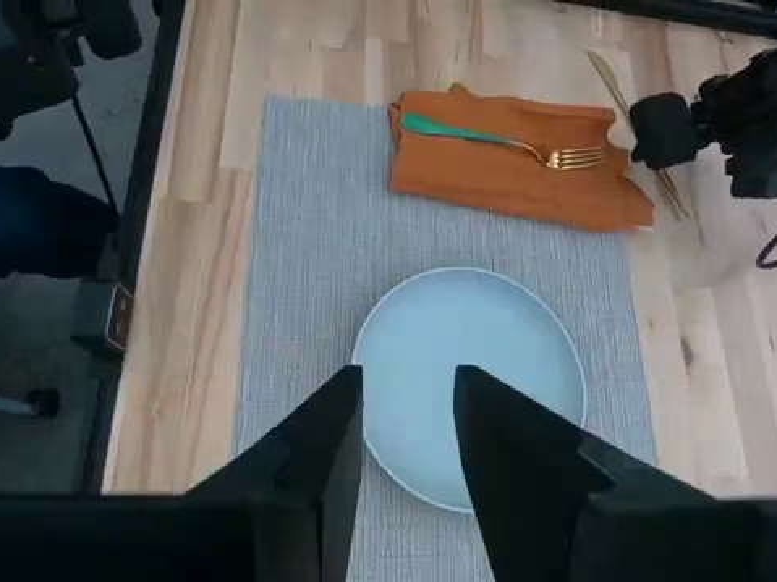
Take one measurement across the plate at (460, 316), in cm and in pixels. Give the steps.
True size ≈ 19.9 cm
Edge pixels: (370, 449), (547, 308)
Apparent size = √((547 − 370)² + (449 − 308)²) = 226 px
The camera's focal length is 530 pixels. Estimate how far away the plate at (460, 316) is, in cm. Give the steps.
Depth = focal length × true size ÷ apparent size = 530 × 19.9 ÷ 226 = 46.7 cm
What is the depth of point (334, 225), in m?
0.472
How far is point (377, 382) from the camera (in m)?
0.431
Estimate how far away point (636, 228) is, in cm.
52.6
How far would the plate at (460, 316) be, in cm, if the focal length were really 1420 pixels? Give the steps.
Depth = focal length × true size ÷ apparent size = 1420 × 19.9 ÷ 226 = 125.0 cm
